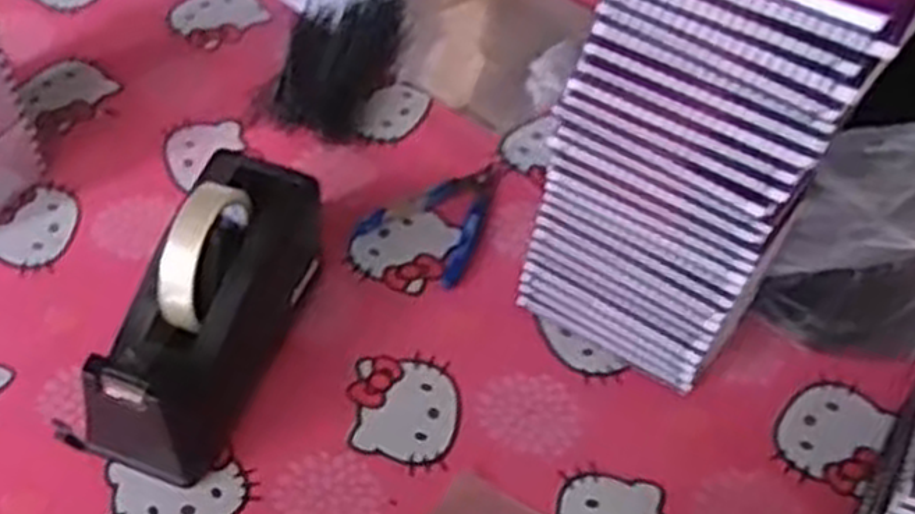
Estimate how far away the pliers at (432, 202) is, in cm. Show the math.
Opposite edges: (497, 161), (441, 285)
Physical size across the line of sight: about 10.0 cm
Apparent size = sqrt((497 - 441)^2 + (285 - 161)^2) = 136 px
Focal length: about 1070 px
Depth = focal length * physical size / apparent size = 1070 * 10.0 / 136 = 78.7 cm
